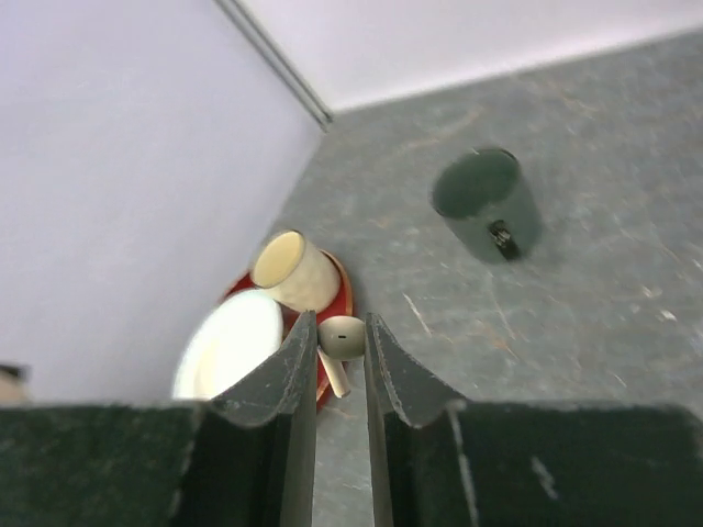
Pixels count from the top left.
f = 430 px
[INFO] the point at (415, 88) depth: 74.5 cm
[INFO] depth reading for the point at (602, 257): 39.6 cm
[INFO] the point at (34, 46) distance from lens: 57.7 cm
